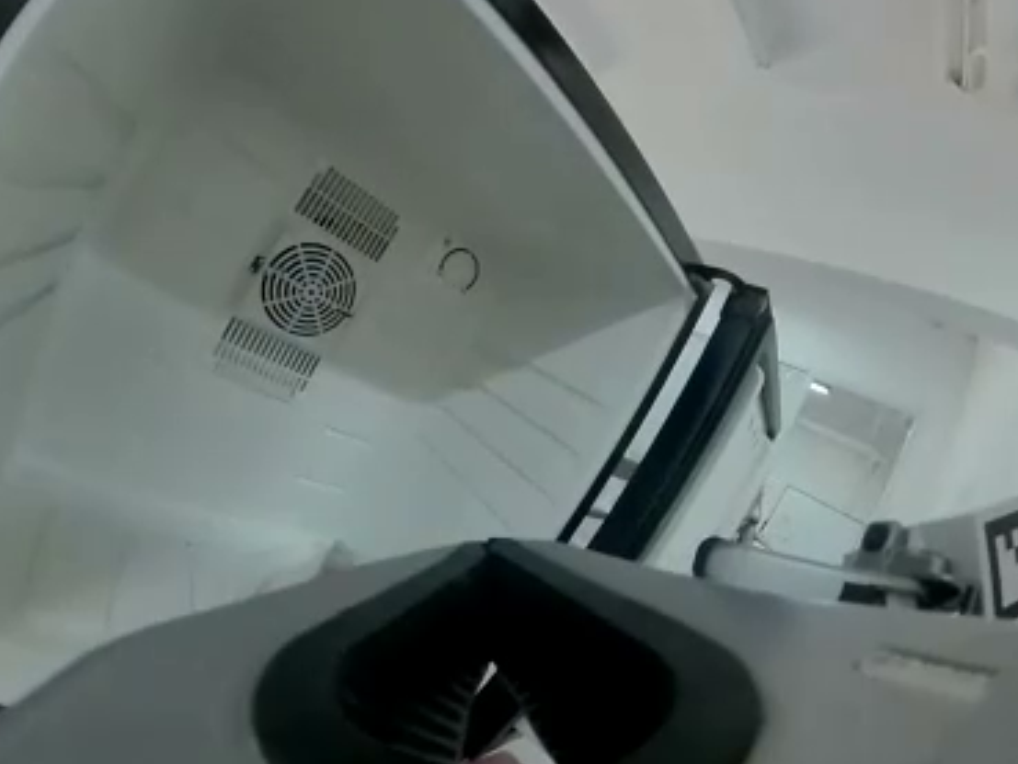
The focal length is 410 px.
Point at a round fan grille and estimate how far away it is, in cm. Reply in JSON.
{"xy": [307, 285], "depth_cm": 35.7}
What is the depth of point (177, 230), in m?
0.28
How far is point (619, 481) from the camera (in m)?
0.30
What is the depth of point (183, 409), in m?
0.33
